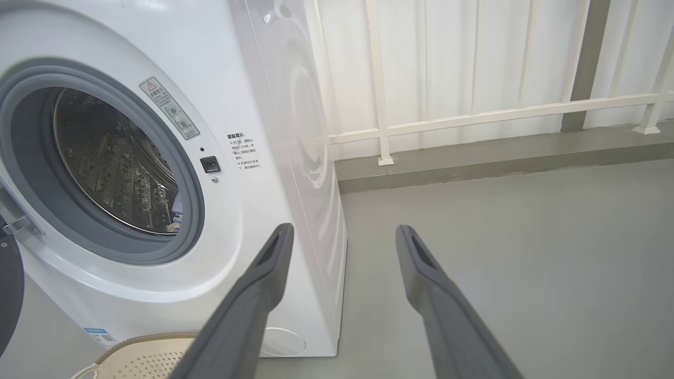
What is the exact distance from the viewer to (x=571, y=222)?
2.410 feet

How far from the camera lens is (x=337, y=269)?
61.9 centimetres

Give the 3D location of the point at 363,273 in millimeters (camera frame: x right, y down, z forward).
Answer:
(65, 239, 716)

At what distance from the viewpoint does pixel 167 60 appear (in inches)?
10.60

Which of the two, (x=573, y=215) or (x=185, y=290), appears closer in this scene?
(x=185, y=290)

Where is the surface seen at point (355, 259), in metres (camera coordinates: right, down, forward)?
(0.045, 0.215, 0.772)

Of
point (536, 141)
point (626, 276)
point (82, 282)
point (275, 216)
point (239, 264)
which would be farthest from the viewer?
point (536, 141)

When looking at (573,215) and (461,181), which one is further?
(461,181)

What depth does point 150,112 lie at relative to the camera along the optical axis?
31.6 cm

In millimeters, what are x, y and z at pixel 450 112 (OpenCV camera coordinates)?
(451, -308, 1055)

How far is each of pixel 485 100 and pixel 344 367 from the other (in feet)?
3.450

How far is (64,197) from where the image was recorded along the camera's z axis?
439 millimetres

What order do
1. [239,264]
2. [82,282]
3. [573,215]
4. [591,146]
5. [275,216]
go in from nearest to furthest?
[275,216]
[239,264]
[82,282]
[573,215]
[591,146]

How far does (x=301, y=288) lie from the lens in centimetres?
41.6

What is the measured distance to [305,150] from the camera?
439mm

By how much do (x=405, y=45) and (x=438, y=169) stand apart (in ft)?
1.608

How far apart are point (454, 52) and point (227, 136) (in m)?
0.959

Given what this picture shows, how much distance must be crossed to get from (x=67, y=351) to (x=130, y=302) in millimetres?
361

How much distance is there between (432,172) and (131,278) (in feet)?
3.250

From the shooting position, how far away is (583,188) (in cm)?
85.3

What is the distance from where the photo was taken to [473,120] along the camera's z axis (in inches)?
40.93

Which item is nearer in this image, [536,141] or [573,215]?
[573,215]

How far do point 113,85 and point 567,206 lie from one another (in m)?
1.127
